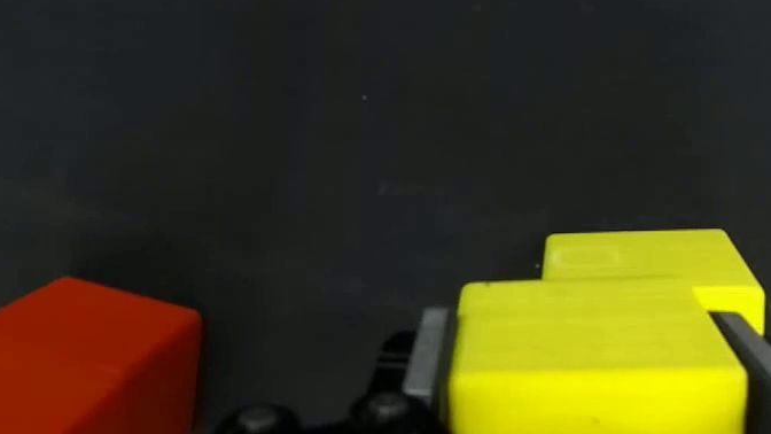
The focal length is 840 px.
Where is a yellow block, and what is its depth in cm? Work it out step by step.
Pixel: (596, 370)
Edge pixels: (449, 392), (744, 410)
Size in the image = sqrt((744 - 449)^2 + (410 - 392)^2) = 296 px
Real size ≈ 5.0 cm
Depth = focal length * real size / size in the image = 840 * 5.0 / 296 = 14.2 cm
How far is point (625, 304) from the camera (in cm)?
16.7
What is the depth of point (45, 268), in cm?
28.8
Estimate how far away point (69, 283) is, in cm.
27.2
